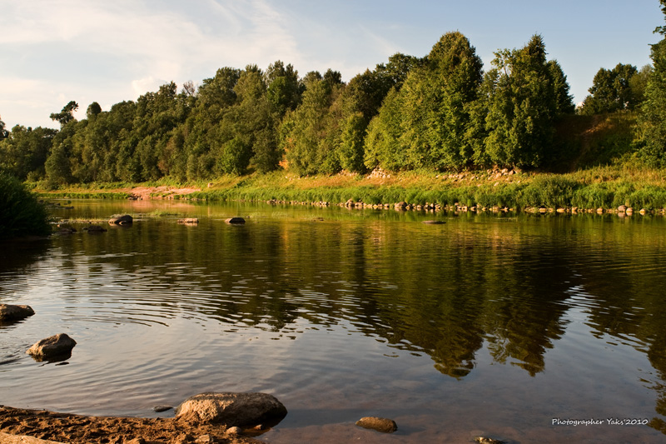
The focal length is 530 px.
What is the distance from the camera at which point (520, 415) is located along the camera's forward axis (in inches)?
276

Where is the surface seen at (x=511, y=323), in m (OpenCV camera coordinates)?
(3.79, 2.16, 11.34)

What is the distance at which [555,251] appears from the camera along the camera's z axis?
22.3 metres

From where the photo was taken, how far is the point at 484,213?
48188mm

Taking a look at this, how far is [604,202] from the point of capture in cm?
4691

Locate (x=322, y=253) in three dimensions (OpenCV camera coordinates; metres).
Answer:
(-0.44, 1.35, 22.77)

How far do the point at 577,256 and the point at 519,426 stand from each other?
1588 centimetres

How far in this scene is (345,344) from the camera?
10.1 m

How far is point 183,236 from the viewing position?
30.8m

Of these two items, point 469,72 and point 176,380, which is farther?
point 469,72

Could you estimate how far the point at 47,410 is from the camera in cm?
698

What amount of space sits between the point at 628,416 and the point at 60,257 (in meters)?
21.8

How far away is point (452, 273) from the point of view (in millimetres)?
17578

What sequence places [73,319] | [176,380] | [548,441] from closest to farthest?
1. [548,441]
2. [176,380]
3. [73,319]

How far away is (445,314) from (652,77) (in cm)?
4835

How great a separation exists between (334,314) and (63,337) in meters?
5.61

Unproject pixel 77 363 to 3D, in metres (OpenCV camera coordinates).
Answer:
(-4.31, 2.38, 8.99)

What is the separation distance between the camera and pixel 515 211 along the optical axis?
1984 inches

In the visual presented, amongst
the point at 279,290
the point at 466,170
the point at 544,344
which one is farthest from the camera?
the point at 466,170

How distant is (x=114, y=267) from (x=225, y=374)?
12.7 metres

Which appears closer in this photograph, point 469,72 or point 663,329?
point 663,329

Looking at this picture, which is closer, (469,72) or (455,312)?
(455,312)

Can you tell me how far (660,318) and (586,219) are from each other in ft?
98.4
